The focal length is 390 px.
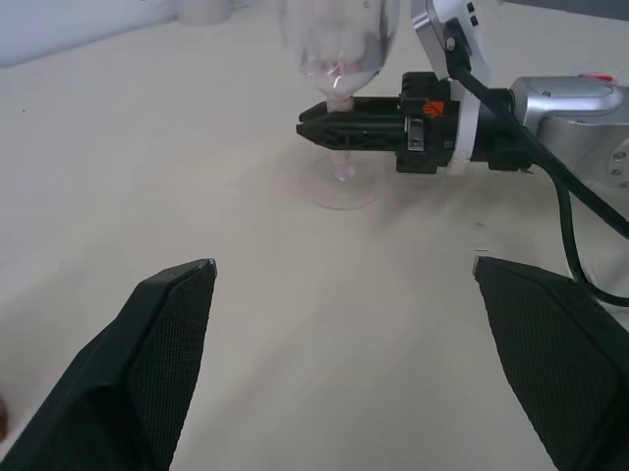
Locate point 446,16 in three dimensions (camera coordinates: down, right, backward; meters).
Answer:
(-0.107, 0.063, -0.186)

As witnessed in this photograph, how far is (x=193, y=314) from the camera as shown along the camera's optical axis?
0.086m

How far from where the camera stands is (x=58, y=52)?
56.0 cm

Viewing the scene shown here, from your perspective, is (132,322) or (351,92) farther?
(351,92)

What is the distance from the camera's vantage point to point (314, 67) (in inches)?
8.88

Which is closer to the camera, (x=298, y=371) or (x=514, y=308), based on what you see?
(x=514, y=308)

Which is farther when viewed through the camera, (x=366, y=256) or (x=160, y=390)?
(x=366, y=256)

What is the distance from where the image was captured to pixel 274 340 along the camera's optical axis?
22.2 cm

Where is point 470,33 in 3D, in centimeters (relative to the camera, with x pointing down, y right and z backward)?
(-10.3, 7.7, -19.3)

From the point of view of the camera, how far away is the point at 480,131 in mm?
228

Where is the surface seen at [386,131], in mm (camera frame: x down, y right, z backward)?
(-66, 44, -242)

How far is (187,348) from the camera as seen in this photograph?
81 millimetres

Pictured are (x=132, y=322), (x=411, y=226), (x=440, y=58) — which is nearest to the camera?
(x=132, y=322)

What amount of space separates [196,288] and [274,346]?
138 mm

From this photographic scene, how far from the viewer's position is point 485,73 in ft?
0.678

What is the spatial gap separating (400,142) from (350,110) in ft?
0.130

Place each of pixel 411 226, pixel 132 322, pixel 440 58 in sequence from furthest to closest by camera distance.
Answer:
pixel 411 226, pixel 440 58, pixel 132 322

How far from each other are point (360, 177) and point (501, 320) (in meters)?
0.243

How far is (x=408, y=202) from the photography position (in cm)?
30.1

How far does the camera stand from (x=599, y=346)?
61mm

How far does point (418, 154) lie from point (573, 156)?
88 millimetres

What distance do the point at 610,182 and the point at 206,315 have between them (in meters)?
0.249

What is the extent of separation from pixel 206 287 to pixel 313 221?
19.8cm
